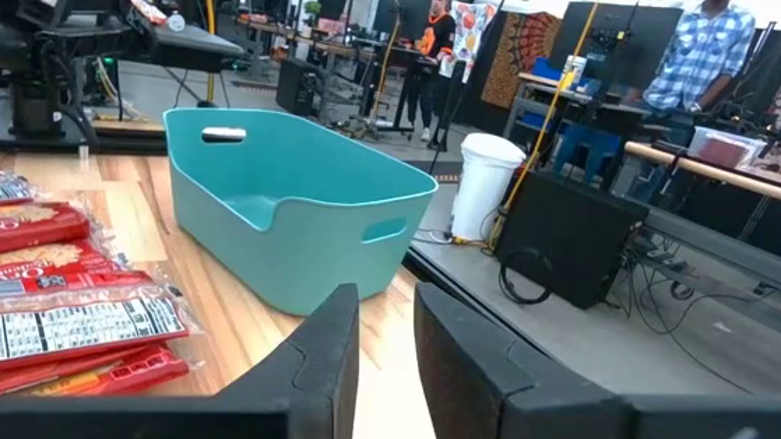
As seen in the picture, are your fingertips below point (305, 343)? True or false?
False.
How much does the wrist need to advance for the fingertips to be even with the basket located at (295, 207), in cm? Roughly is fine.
24 cm.
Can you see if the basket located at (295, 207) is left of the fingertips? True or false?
True.
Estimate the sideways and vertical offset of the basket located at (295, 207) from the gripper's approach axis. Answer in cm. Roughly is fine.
5 cm left; 6 cm down.
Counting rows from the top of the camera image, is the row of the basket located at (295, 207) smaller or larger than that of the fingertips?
Smaller.
